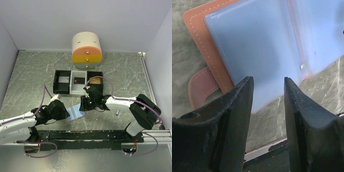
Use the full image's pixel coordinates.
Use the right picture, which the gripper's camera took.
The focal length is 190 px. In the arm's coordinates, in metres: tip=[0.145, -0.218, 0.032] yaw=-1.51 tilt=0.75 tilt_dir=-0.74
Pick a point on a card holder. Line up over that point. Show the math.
Card holder: at (281, 33)
Going straight down, the gripper lands at: (266, 74)
Error right in the image ≈ 0.015 m
Error up in the image ≈ 0.033 m
Image right, in the arm's axes = (cos(yaw), sin(yaw)) = (cos(-1.51), sin(-1.51)) = (0.061, -0.998)
Image up, in the arm's axes = (-sin(yaw), cos(yaw)) = (0.998, 0.061)
Move = error right × image right + error up × image up = 0.015 × (0.061, -0.998) + 0.033 × (0.998, 0.061) = (0.034, -0.013) m
New position = tip + move = (0.145, -0.218) + (0.034, -0.013) = (0.179, -0.231) m
Distance to move = √(0.034² + (-0.013)²) = 0.036 m
Lined up before moving (within 0.02 m)? 0.036 ≥ 0.02, so no
